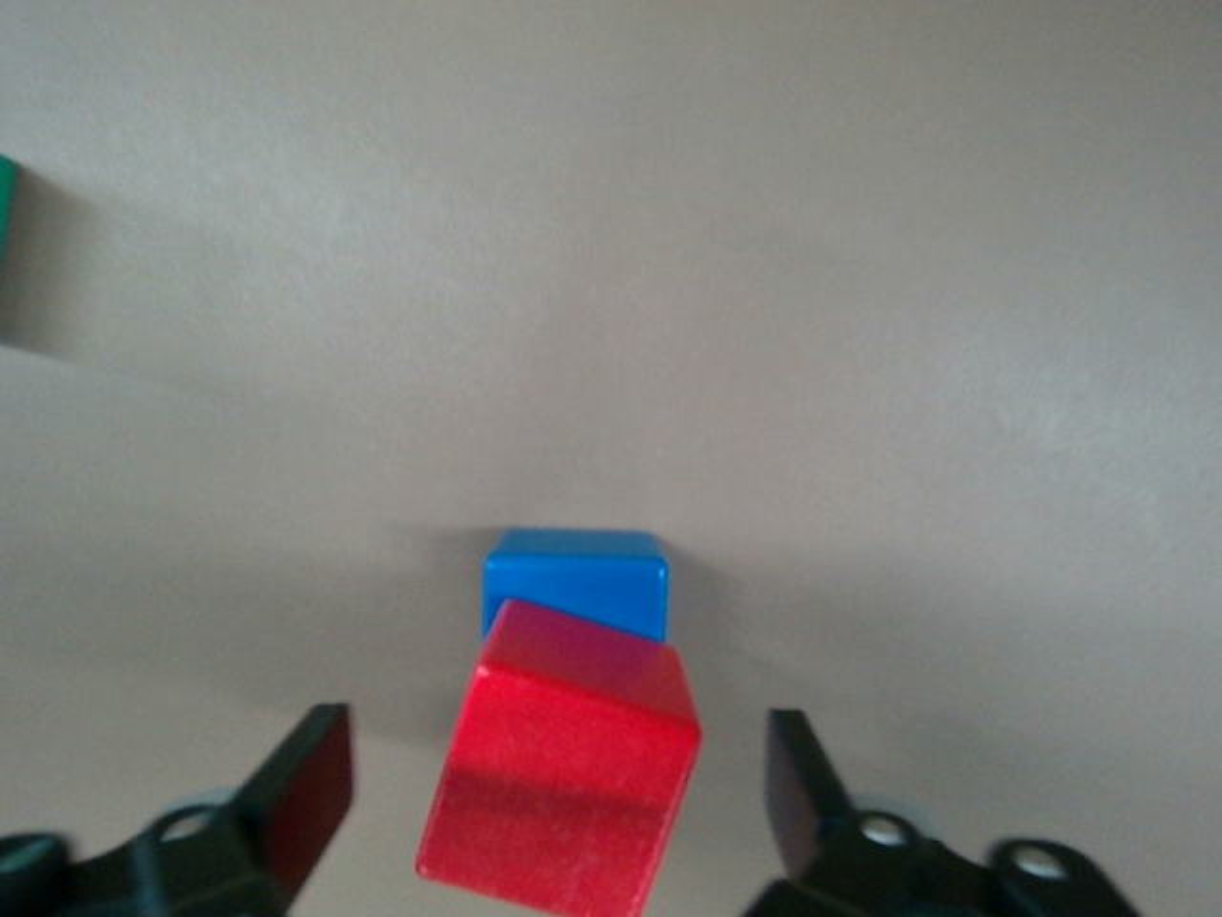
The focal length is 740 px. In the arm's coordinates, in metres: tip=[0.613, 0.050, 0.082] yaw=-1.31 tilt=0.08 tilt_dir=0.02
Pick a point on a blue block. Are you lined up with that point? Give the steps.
Blue block: at (573, 577)
Spot straight below the gripper: (567, 730)
Gap right in the image ≈ 0.001 m
Gap up in the image ≈ 0.027 m
Image right, in the arm's axes = (cos(yaw), sin(yaw)) = (cos(-1.31), sin(-1.31)) = (0.258, -0.966)
Image up, in the arm's axes = (-sin(yaw), cos(yaw)) = (0.966, 0.258)
Move = gap right × image right + gap up × image up = 0.001 × (0.258, -0.966) + 0.027 × (0.966, 0.258) = (0.026, 0.006) m
Goal = tip + move = (0.613, 0.050) + (0.026, 0.006) = (0.639, 0.056) m
Distance to move = √(0.026² + 0.006²) = 0.027 m
Lined up (within 0.02 m)? 0.027 ≥ 0.02, so no
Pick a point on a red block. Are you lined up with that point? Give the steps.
Red block: at (562, 776)
Spot straight below the gripper: (567, 730)
Gap right in the image ≈ -0.001 m
Gap up in the image ≈ -0.004 m
Image right, in the arm's axes = (cos(yaw), sin(yaw)) = (cos(-1.31), sin(-1.31)) = (0.258, -0.966)
Image up, in the arm's axes = (-sin(yaw), cos(yaw)) = (0.966, 0.258)
Move = gap right × image right + gap up × image up = -0.001 × (0.258, -0.966) + (-0.004) × (0.966, 0.258) = (-0.004, 0.000) m
Goal = tip + move = (0.613, 0.050) + (-0.004, 0.000) = (0.609, 0.050) m
Distance to move = √((-0.004)² + 0.000²) = 0.004 m
Lined up (within 0.02 m)? 0.004 < 0.02, so yes
